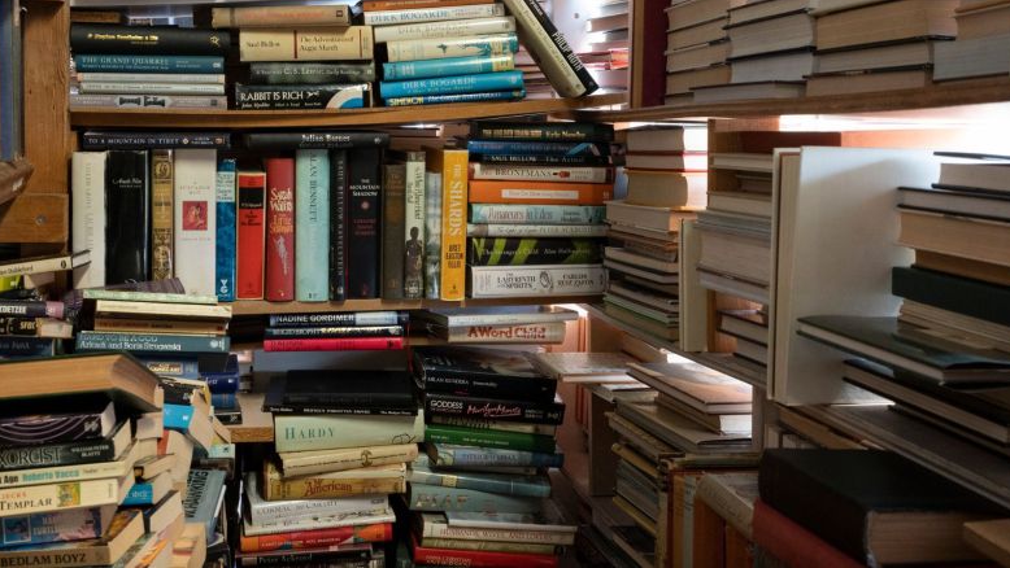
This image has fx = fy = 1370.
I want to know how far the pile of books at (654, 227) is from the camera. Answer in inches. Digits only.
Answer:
74.4
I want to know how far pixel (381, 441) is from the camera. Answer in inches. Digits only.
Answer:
80.7
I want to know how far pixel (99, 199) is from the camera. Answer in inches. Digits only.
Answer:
77.1
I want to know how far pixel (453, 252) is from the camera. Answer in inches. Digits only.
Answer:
81.9
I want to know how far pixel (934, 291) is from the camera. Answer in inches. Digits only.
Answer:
53.5
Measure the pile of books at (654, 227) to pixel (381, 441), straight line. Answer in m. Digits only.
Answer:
0.525
